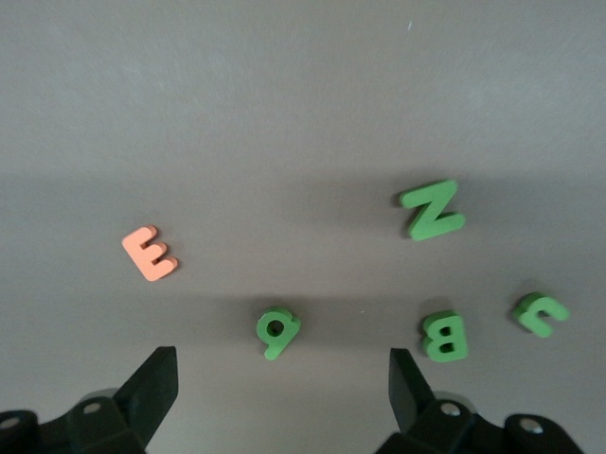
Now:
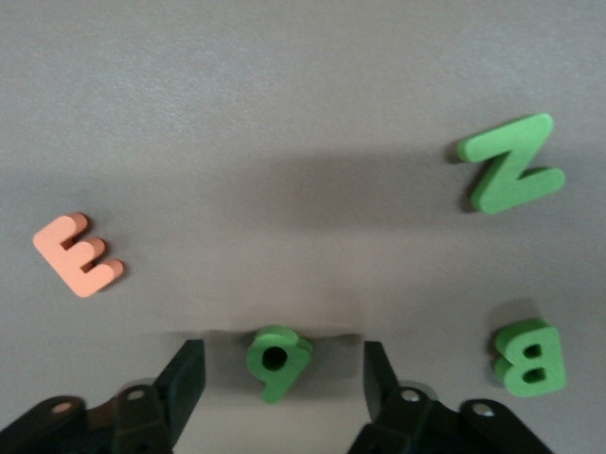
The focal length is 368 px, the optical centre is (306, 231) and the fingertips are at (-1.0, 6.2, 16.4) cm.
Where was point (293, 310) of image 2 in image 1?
[289, 296]
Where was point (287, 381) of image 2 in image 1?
[283, 344]
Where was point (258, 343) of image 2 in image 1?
[264, 317]
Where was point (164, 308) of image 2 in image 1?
[203, 291]
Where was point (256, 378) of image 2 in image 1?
[262, 341]
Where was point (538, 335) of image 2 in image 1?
[449, 320]
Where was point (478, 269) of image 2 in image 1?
[412, 276]
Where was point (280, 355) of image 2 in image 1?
[279, 326]
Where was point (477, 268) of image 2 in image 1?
[411, 275]
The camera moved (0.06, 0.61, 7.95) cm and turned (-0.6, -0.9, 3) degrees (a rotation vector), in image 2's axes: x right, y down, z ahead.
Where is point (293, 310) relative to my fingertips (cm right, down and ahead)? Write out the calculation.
Match in image 1: (289, 296)
Lens distortion: small, but there's too little parallax to triangulate reliably
Depth ≈ 15.7 cm
Right of the camera = (x − centre x) × depth / focal length = (293 − 306) × 15.7 / 368 = -0.6 cm
Down from the camera = (y − centre y) × depth / focal length = (310 − 231) × 15.7 / 368 = 3.4 cm
From the fingertips = (right, down, depth) − fingertips = (-0.6, 3.4, 15.7) − (-1.0, 6.2, 16.4) = (0.4, -2.8, -0.7) cm
Between the fingers? no
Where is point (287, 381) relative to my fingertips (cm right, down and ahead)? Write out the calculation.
Match in image 1: (283, 344)
Lens distortion: small
With the camera's turn undone = (283, 344) rotated by (0.6, 0.9, -3) degrees = (295, 341)
Disparity in y = 341 − 381 = -40 px
Pixels from centre = 341 − 231 = 110 px
Depth = (focal length × move down − pixels from centre × move ahead) / disparity = (368 × 0.61 − 110 × 7.95) / (-40) = (224.48 − 874.5) / (-40) = -650.02 / (-40) = 16.3 cm
Right of the camera = (x − centre x) × depth / focal length = (287 − 306) × 16.3 / 368 = -0.8 cm
Down from the camera = (y − centre y) × depth / focal length = (381 − 231) × 16.3 / 368 = 6.6 cm
From the fingertips = (right, down, depth) − fingertips = (-0.8, 6.6, 16.3) − (-1.0, 6.2, 16.4) = (0.2, 0.4, -0.1) cm
Between the fingers? yes
